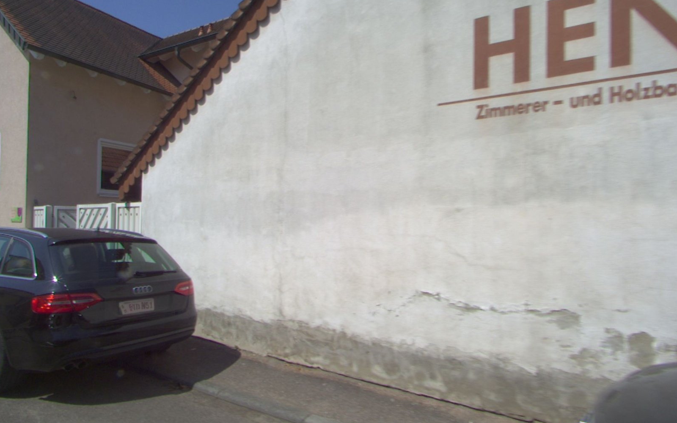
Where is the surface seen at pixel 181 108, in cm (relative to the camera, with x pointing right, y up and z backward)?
(-215, 135, -568)

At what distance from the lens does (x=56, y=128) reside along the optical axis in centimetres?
975

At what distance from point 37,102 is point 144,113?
2704mm

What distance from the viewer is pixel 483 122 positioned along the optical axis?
3.50 m

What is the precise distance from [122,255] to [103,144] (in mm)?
7277

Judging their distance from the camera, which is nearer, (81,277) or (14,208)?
(81,277)

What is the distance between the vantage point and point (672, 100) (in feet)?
9.29

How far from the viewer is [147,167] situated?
6198 millimetres

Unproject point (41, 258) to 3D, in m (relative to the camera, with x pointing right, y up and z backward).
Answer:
(-2.62, -0.40, -3.64)

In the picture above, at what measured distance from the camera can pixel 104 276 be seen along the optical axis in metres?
4.53

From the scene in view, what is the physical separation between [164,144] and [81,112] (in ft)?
19.8

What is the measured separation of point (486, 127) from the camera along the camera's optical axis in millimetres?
3493

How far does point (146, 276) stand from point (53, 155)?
25.0ft

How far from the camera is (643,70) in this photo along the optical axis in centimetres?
293

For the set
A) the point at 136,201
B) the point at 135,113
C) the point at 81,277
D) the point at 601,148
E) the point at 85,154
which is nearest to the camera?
the point at 601,148

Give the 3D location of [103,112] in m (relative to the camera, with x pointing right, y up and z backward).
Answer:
(-6.10, 2.47, -10.70)

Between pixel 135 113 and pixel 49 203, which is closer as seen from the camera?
pixel 49 203

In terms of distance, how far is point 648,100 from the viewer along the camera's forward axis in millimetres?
2871

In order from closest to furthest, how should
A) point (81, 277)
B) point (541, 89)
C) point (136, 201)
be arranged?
1. point (541, 89)
2. point (81, 277)
3. point (136, 201)

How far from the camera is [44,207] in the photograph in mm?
8819

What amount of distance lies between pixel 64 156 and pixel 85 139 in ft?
2.23

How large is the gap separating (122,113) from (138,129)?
58 centimetres

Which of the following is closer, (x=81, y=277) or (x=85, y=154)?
(x=81, y=277)
